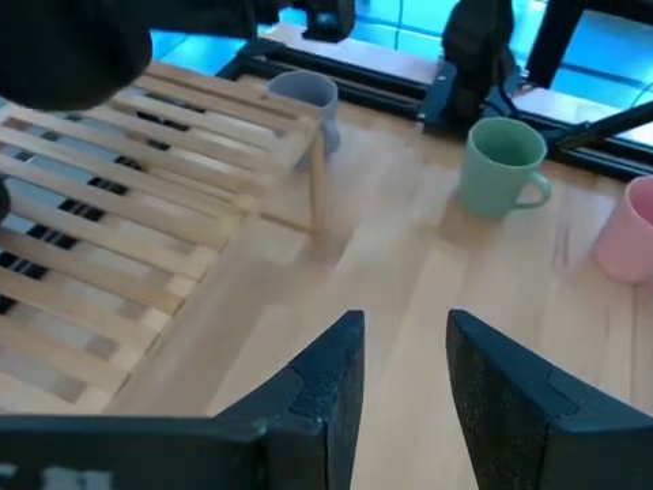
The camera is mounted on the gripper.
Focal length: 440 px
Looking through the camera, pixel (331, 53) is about 30 inches away.
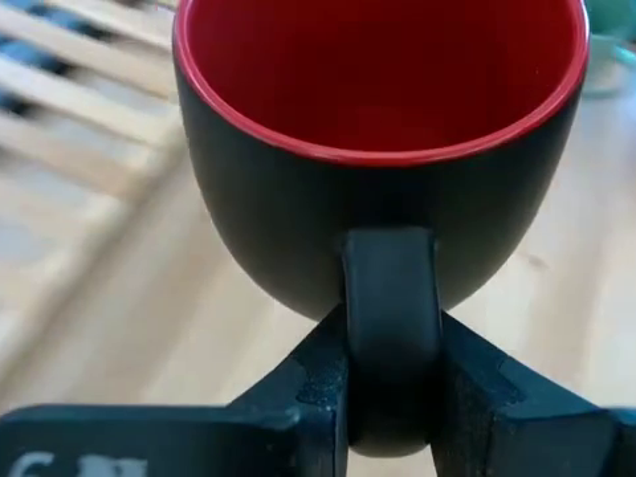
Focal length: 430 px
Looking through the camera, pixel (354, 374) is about 3 inches away.
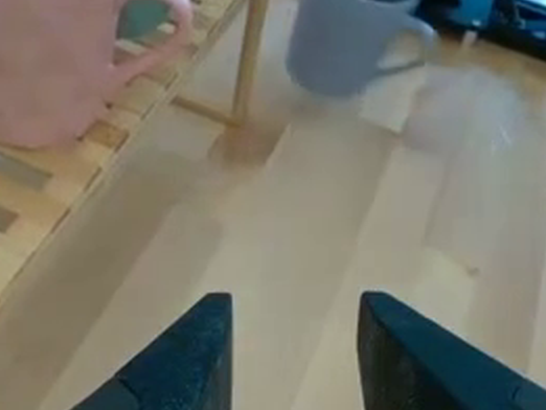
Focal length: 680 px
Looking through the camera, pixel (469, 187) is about 23 inches away.
